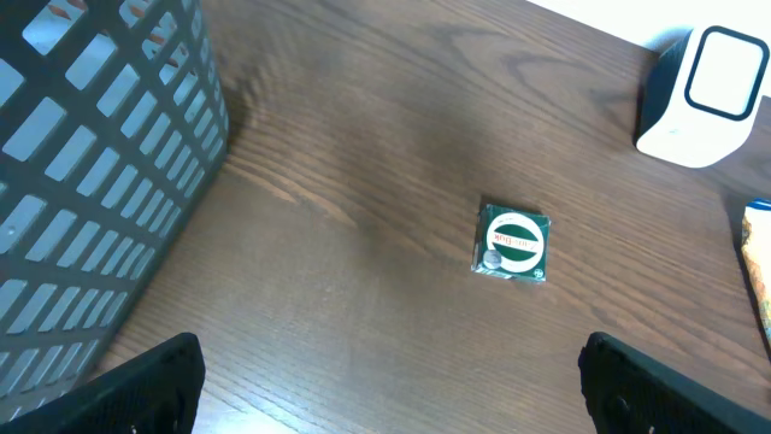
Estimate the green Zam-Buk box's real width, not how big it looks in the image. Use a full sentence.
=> The true width of the green Zam-Buk box is 6.5 cm.
